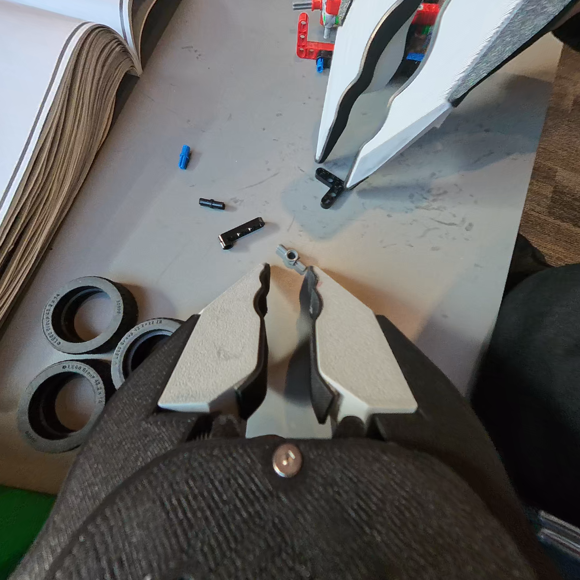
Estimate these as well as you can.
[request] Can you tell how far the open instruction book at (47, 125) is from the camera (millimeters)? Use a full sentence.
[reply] The open instruction book at (47, 125) lies at roughly 135 millimeters from the camera.
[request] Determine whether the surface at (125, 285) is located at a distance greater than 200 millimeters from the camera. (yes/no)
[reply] no
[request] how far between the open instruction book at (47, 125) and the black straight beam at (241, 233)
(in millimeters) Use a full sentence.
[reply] The straight-line distance between the open instruction book at (47, 125) and the black straight beam at (241, 233) is 120 millimeters.
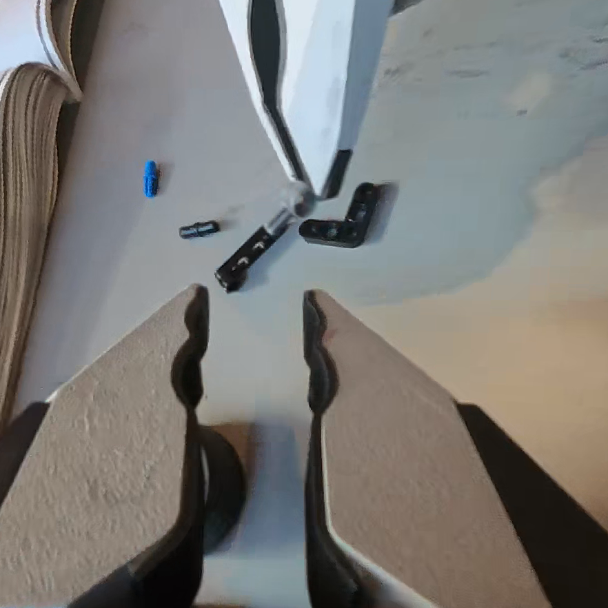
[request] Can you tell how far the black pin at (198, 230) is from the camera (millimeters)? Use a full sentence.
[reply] The black pin at (198, 230) lies at roughly 218 millimeters from the camera.
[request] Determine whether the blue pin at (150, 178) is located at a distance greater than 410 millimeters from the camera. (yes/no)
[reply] no
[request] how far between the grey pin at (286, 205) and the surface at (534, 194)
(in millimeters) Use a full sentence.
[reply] The straight-line distance between the grey pin at (286, 205) and the surface at (534, 194) is 82 millimeters.
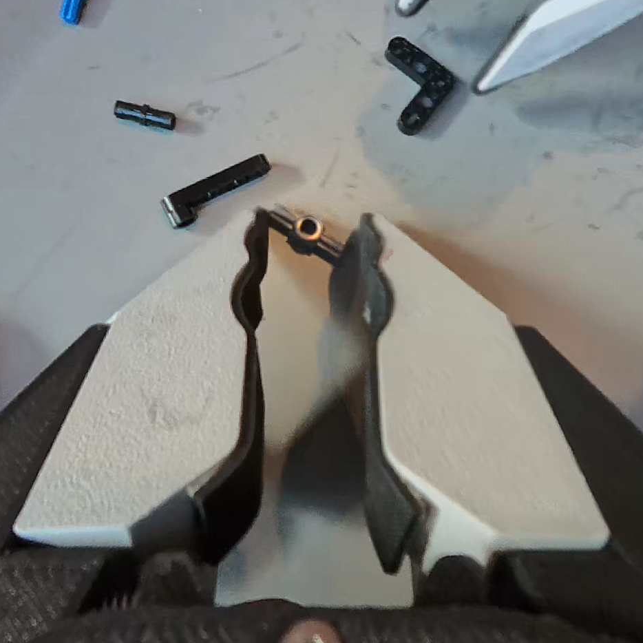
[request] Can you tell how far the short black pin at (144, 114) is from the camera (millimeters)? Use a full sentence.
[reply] The short black pin at (144, 114) lies at roughly 147 millimeters from the camera.
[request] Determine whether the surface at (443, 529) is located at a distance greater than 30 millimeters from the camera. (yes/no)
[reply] yes
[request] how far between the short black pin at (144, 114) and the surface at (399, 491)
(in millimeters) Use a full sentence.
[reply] The straight-line distance between the short black pin at (144, 114) and the surface at (399, 491) is 123 millimeters.
